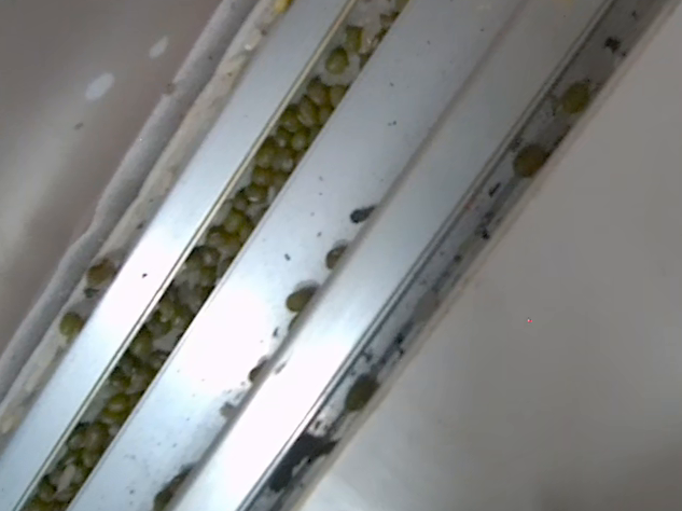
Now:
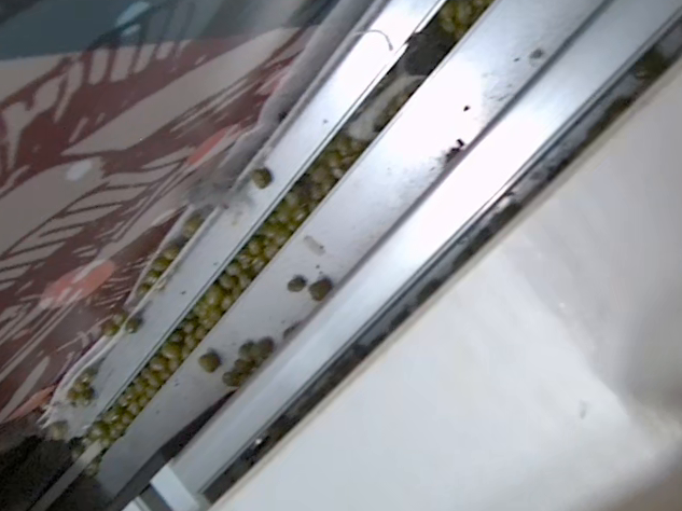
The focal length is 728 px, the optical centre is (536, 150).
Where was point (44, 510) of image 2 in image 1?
out of view
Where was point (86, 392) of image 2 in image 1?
out of view
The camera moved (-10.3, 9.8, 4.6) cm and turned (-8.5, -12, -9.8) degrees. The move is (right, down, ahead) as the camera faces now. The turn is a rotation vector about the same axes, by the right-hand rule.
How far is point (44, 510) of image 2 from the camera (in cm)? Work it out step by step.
Same point in image 1: out of view, so can't triangulate
Depth ≈ 23.8 cm
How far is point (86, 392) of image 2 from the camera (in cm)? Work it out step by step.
Same point in image 1: out of view, so can't triangulate
Depth ≈ 22.7 cm
